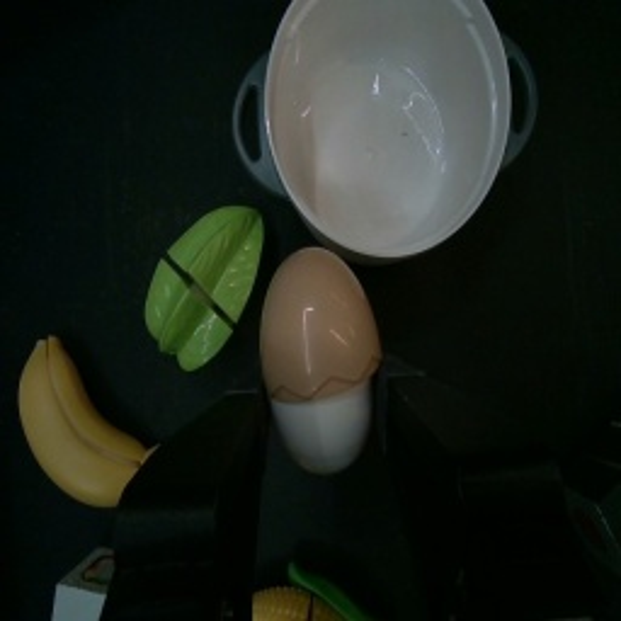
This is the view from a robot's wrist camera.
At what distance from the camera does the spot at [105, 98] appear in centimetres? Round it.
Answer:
24 cm
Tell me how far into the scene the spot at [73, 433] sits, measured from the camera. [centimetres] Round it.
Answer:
21 cm
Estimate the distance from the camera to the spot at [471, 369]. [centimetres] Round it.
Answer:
23 cm
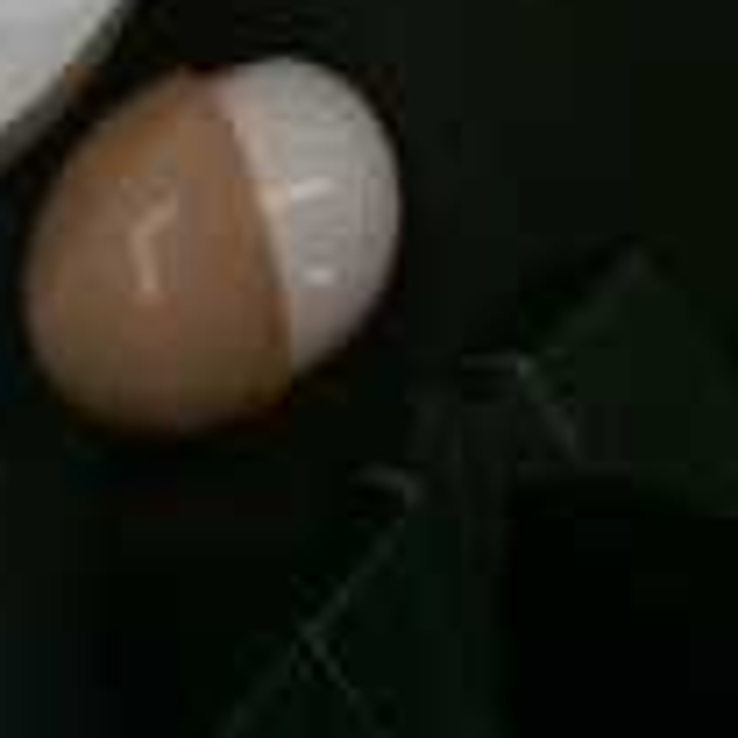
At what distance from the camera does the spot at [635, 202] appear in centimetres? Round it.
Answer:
21 cm
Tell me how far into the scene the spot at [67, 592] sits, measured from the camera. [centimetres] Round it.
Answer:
19 cm
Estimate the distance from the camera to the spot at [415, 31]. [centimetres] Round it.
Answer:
20 cm
